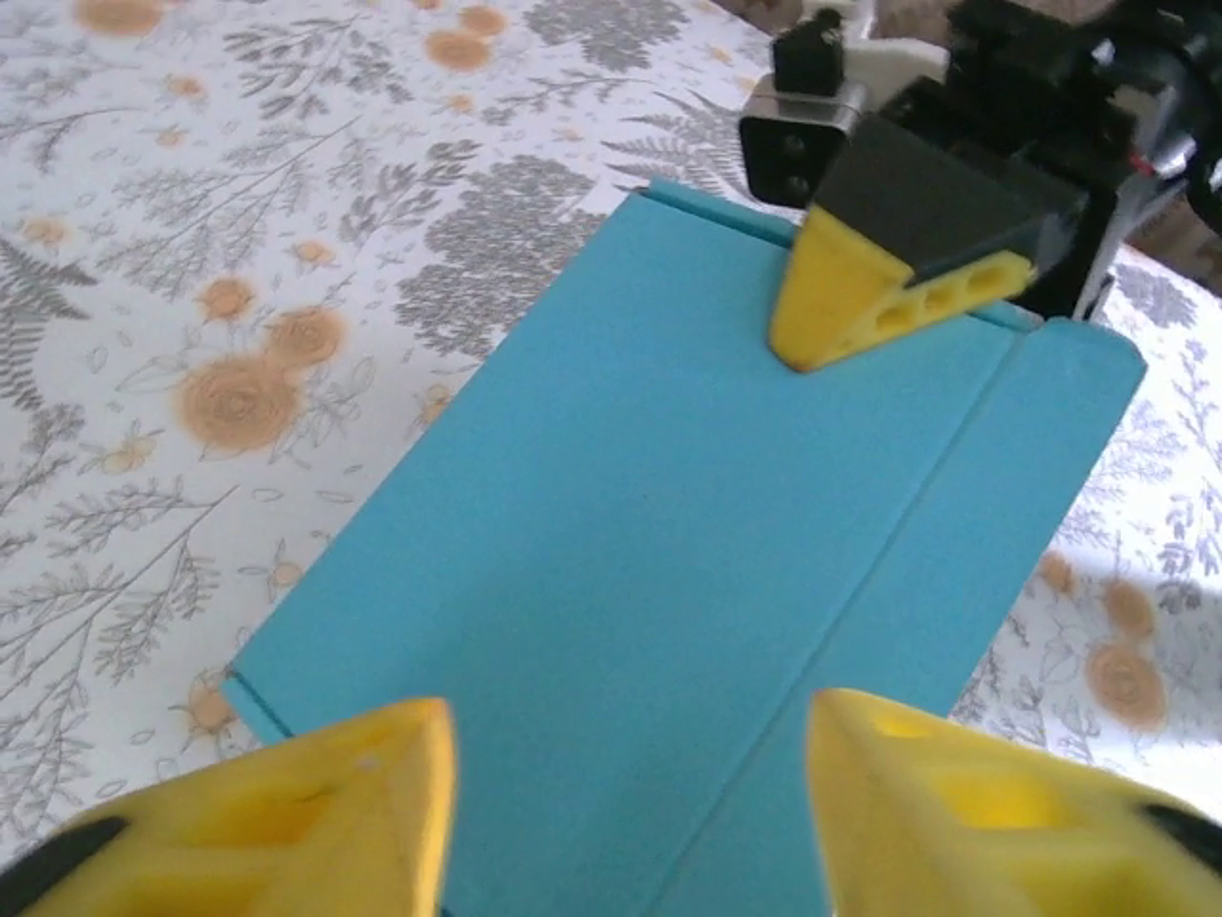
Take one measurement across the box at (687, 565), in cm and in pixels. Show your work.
Real size ≈ 14.3 cm
Opposite edges: (442, 417), (926, 709)
Size in the image = √((926 − 442)² + (709 − 417)²) = 565 px
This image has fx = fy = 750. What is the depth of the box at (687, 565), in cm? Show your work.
Distance from the camera = focal length × real size / size in the image = 750 × 14.3 / 565 = 19.0 cm
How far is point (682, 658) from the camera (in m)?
0.166
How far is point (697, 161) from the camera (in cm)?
45.6
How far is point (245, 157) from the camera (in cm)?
36.7
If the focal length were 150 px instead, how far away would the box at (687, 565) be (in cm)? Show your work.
Distance from the camera = focal length × real size / size in the image = 150 × 14.3 / 565 = 3.8 cm
